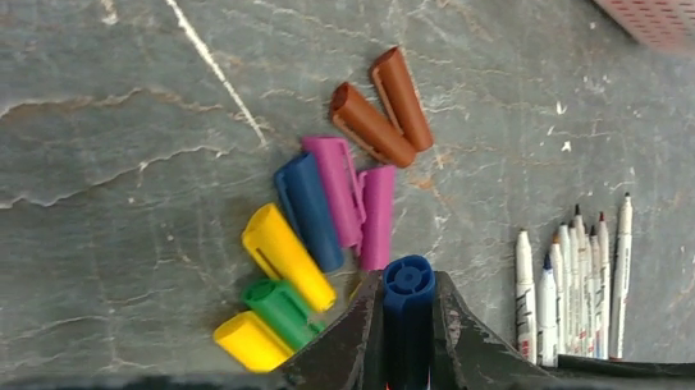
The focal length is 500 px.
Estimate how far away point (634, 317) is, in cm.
41.3
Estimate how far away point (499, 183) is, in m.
0.26
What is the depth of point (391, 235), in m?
0.21
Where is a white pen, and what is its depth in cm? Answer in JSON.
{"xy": [525, 283], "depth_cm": 27.3}
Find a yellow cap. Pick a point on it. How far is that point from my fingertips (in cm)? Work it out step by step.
Where the fingertips would meet: pixel (409, 282), depth: about 14.9 cm
Yellow cap: pixel (271, 243), depth: about 15.7 cm
Ahead = object depth - fingertip depth = 15.7 - 14.9 = 0.8 cm
Right of the fingertips: about -4.3 cm
Down from the fingertips: about -1.1 cm
Total distance = sqrt(ahead^2 + right^2 + down^2) = sqrt(0.8^2 + (-4.3)^2 + (-1.1)^2) = 4.5 cm
